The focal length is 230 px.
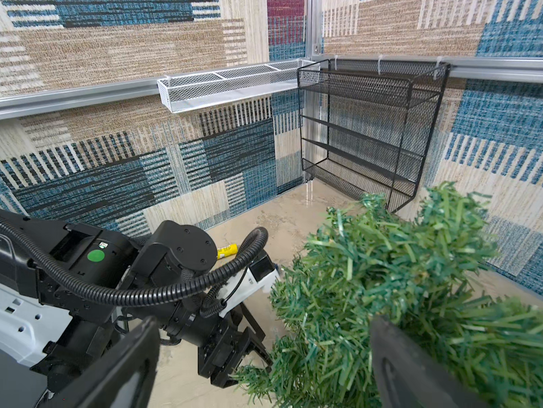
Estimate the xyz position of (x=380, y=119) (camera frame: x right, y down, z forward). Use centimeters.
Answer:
(30.9, -22.5, 65.7)

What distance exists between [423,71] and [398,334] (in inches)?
22.77

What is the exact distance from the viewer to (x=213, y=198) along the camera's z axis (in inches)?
30.00

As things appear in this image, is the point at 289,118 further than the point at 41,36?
Yes

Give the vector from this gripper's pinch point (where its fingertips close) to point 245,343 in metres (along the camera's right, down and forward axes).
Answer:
(-0.029, 0.106, 0.180)

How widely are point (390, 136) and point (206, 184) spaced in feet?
1.842

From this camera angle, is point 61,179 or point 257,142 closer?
point 61,179

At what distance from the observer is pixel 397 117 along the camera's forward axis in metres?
0.620

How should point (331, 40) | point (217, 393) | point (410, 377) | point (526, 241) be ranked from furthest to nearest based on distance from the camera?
point (331, 40) > point (526, 241) > point (217, 393) > point (410, 377)

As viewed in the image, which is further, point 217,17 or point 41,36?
point 217,17

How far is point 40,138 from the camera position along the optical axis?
0.460 meters

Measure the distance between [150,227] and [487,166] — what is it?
0.860 metres

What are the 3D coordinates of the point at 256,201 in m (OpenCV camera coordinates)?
(-0.061, -0.011, 0.879)

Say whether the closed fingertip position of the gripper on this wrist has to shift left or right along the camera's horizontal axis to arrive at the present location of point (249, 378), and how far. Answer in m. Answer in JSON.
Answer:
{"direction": "left", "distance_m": 0.020}

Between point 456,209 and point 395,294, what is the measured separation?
5.9 cm

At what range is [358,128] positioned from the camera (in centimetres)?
72.4

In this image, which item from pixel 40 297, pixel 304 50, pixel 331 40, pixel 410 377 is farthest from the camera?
pixel 304 50

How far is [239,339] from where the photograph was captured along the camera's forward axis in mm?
280

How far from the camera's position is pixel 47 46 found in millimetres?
413

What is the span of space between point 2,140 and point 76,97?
156 mm

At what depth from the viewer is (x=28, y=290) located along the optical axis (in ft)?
0.715

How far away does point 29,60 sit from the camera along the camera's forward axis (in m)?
0.407

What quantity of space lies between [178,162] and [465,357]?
2.190ft

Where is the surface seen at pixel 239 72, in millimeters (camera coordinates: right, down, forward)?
(-88, -330, 612)

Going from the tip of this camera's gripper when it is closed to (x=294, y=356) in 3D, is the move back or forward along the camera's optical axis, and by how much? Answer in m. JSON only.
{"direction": "forward", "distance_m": 0.104}

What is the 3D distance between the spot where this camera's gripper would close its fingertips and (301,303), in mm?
77

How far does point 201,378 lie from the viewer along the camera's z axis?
399mm
